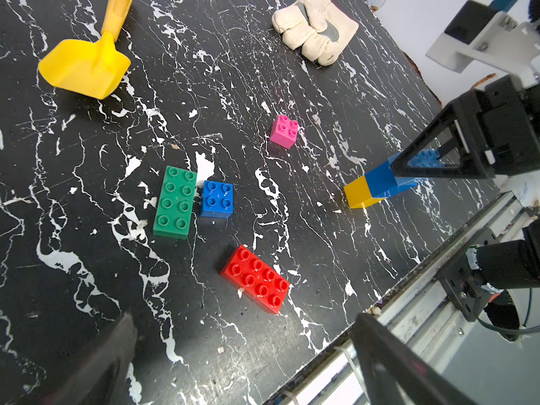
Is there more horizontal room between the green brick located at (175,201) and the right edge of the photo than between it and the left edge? Yes.
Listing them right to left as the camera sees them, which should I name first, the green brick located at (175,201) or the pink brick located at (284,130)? The pink brick.
